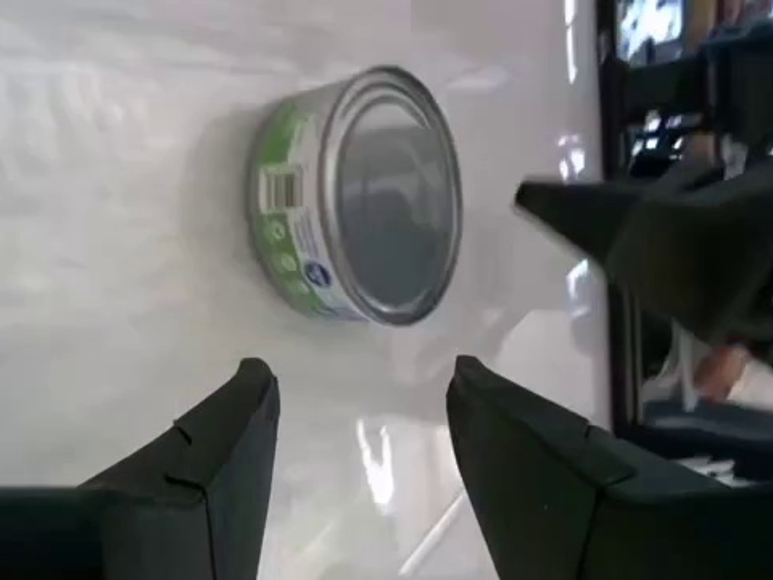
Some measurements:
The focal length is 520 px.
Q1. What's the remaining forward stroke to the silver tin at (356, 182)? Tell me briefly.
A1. About 2.5 inches, forward only.

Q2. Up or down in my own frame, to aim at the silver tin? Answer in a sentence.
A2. Move up in the image.

